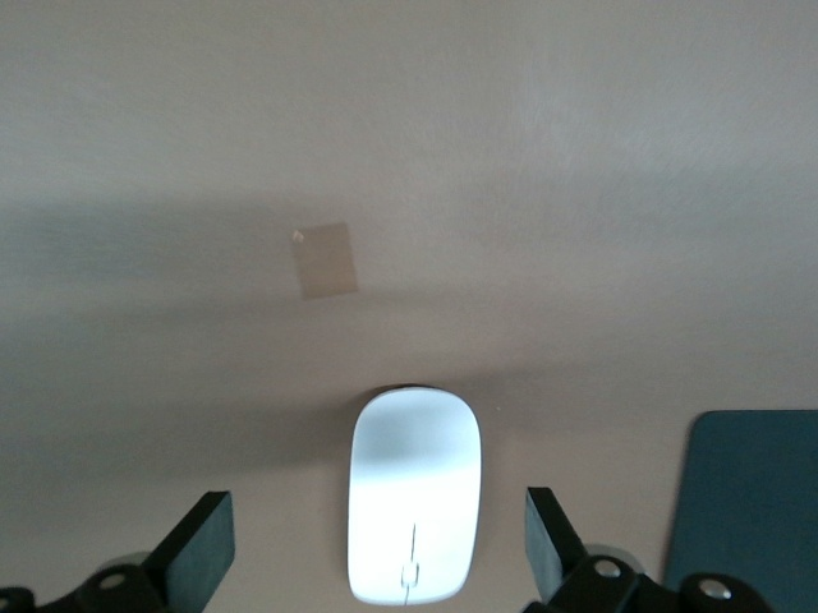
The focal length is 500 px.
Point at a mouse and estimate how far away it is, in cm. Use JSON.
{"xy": [416, 498], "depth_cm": 22.2}
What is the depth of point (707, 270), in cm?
23.0
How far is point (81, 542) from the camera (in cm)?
22.4
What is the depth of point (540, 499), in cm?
13.9
